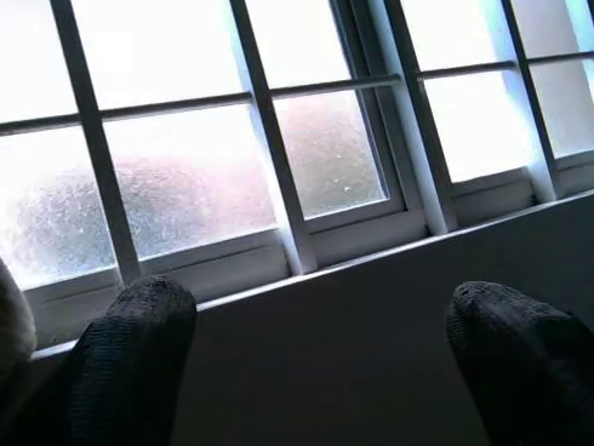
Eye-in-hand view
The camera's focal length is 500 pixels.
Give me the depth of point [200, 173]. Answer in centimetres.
~49.9 centimetres
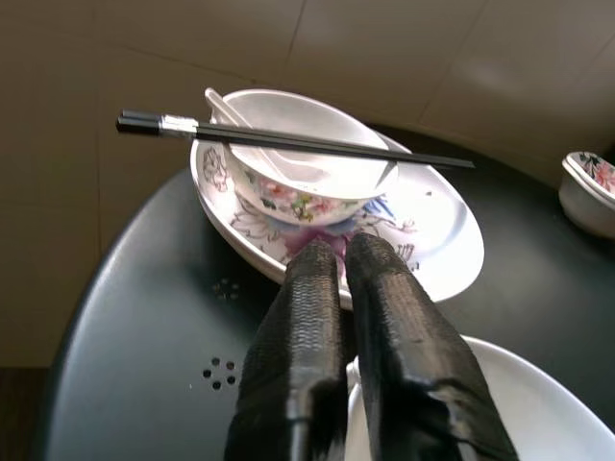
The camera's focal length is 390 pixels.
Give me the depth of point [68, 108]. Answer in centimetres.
~41.7 centimetres
